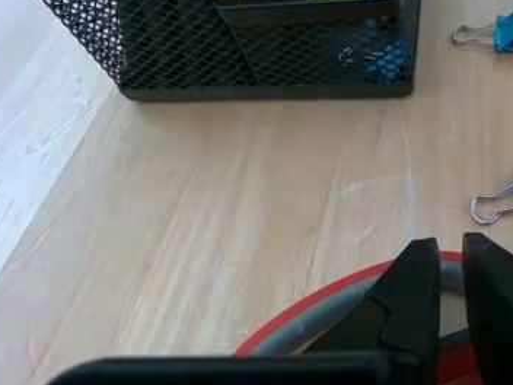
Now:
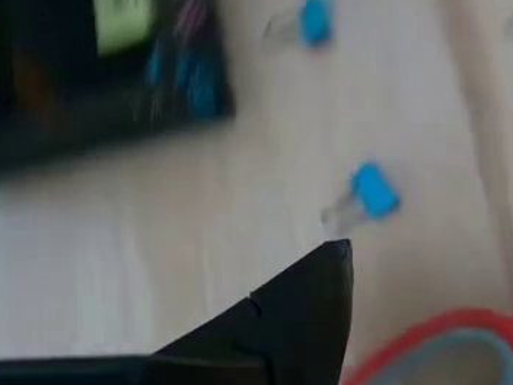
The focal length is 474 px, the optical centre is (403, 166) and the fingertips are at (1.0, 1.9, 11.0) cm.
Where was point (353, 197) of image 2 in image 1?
out of view
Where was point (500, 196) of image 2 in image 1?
out of view
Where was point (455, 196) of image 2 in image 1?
out of view
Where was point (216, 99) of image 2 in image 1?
[397, 77]
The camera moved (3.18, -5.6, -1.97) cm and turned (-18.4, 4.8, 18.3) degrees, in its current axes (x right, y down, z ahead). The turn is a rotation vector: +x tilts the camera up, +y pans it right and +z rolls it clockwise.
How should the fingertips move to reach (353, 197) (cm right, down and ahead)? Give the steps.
Same point in image 1: out of view, so can't triangulate
Depth ≈ 15.7 cm
Right of the camera = (x - centre x) * depth / focal length = (353 - 403) * 15.7 / 474 = -1.7 cm
Down from the camera = (y - centre y) * depth / focal length = (197 - 166) * 15.7 / 474 = 1.0 cm
Offset = (right, down, depth) - fingertips = (-1.7, 1.0, 15.7) - (1.0, 1.9, 11.0) = (-2.7, -0.9, 4.7) cm
Between the fingers? no
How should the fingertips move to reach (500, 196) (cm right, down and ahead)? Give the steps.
Same point in image 1: out of view, so can't triangulate
Depth ≈ 15.0 cm
Right of the camera = (x - centre x) * depth / focal length = (500 - 403) * 15.0 / 474 = 3.1 cm
Down from the camera = (y - centre y) * depth / focal length = (196 - 166) * 15.0 / 474 = 0.9 cm
Offset = (right, down, depth) - fingertips = (3.1, 0.9, 15.0) - (1.0, 1.9, 11.0) = (2.1, -1.0, 4.0) cm
Between the fingers? no
